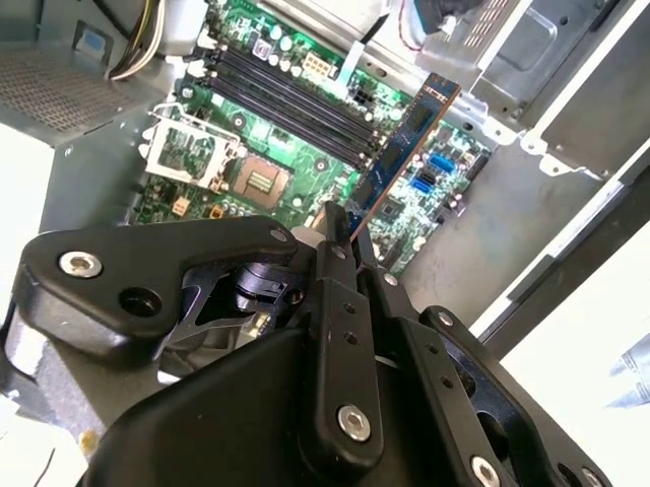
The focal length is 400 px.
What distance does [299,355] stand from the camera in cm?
8.1

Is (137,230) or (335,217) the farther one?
(335,217)

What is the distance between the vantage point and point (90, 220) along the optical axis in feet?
0.923

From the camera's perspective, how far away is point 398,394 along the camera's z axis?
0.082 metres

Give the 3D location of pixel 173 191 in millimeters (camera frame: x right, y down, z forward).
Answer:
(-131, -45, 349)

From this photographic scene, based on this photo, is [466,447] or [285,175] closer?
[466,447]

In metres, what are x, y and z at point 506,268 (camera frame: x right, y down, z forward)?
(0.120, 0.017, 0.262)

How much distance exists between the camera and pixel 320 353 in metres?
0.075

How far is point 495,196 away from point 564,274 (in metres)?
0.116

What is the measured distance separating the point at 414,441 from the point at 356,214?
0.090 metres

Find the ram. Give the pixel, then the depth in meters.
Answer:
(405, 141), 0.138 meters

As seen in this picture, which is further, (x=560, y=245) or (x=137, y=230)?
(x=560, y=245)

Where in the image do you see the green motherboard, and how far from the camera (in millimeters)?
[254,171], 339 millimeters

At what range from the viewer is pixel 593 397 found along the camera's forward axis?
0.723m

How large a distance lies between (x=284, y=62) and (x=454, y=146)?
15.0 centimetres

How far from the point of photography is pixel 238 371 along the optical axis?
0.070 m

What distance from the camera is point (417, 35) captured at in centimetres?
29.9

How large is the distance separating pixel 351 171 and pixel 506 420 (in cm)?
26.8

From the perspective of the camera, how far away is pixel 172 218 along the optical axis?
0.361 m
